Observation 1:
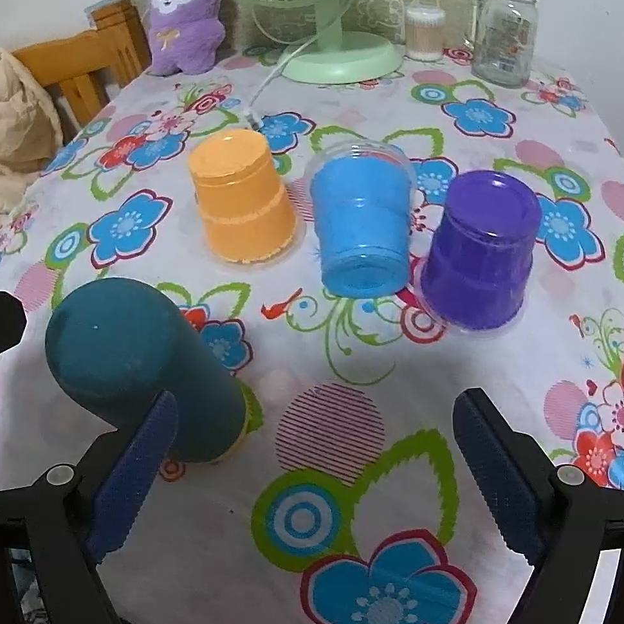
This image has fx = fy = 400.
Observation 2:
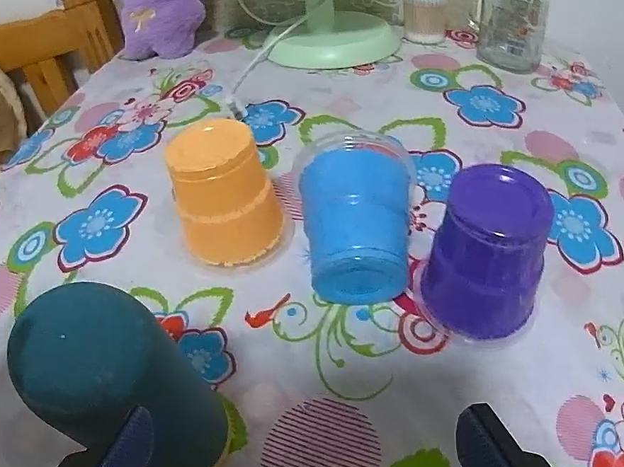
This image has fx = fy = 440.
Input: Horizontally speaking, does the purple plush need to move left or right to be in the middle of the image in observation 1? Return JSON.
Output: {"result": "right"}
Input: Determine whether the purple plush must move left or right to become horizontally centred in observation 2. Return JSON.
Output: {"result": "right"}
